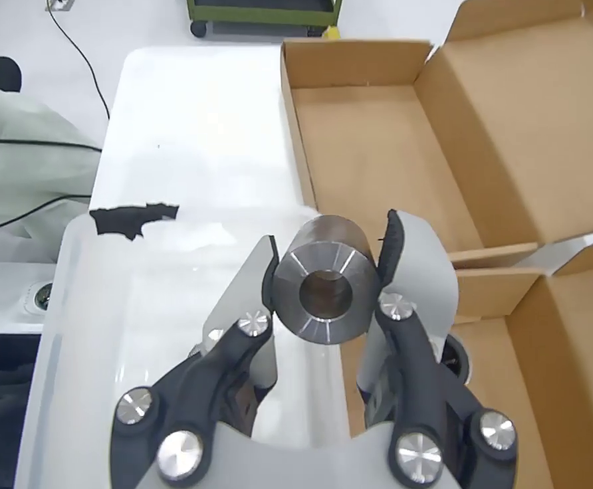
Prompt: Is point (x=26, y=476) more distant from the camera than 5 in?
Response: yes

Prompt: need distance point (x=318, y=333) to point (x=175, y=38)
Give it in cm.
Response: 164.1

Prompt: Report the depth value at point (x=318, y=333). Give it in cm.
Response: 11.0

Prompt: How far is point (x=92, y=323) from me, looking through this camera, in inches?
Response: 11.9

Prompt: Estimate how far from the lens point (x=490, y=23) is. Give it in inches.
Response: 14.9

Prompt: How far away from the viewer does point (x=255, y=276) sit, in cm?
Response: 10.6

